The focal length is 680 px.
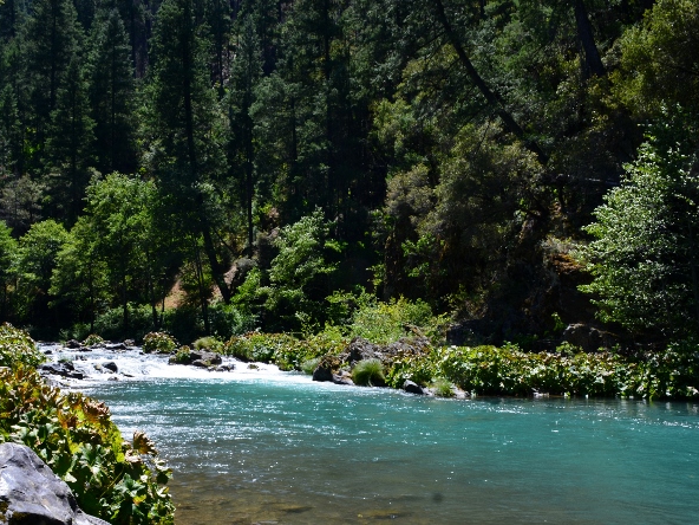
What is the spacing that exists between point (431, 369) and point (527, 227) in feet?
28.4

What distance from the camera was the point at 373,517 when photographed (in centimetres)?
618

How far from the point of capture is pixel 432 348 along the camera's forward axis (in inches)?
741

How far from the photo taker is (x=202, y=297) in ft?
124

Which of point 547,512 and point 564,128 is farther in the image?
point 564,128

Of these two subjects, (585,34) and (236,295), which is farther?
(236,295)

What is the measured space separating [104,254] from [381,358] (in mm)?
24494

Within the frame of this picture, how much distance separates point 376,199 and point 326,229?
8.03 metres

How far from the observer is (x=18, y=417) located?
503 centimetres

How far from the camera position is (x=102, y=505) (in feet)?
15.4

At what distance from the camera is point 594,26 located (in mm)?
27982

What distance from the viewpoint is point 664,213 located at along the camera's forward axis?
16.6 m

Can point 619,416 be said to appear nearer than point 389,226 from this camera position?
Yes

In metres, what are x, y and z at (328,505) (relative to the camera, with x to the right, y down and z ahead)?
(-0.20, 2.35, 6.55)

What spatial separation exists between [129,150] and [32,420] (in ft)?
180

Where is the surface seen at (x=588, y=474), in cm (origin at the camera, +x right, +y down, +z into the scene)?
(277, 246, 799)

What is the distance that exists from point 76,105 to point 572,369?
47.7 meters

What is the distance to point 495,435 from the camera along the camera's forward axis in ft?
34.6

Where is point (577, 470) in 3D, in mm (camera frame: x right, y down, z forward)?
(2729, 2482, 8236)

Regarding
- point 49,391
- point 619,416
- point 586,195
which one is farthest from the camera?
point 586,195

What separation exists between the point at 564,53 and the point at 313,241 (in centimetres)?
1476

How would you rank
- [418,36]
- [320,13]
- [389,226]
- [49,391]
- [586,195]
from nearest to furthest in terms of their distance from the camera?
[49,391] < [586,195] < [418,36] < [389,226] < [320,13]

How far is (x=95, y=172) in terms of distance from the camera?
160 ft
